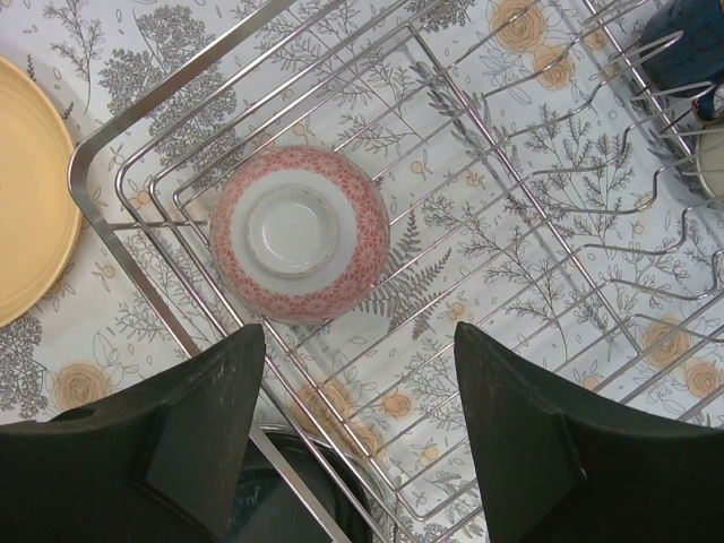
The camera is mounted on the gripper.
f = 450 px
Query: Looking at the picture, is the pink-patterned bowl at (x=300, y=225) down or up from the dark blue mug? Just say which.
Result: down
Query: Which way in the image, up or down, should the robot move the dark blue mug to put it at the orange plate at (x=39, y=212)?
Result: down
Query: Which direction, right or left, takes the gripper farther from the dark blue mug?
Result: left
Query: The pink-patterned bowl at (x=300, y=225) is where the orange plate at (x=39, y=212) has to end up. Which way does it move, left or right?
Result: right
Query: Advancing 0.07 meters: do the gripper fingertips pass the orange plate at (x=39, y=212)? Answer yes or no.
Result: no
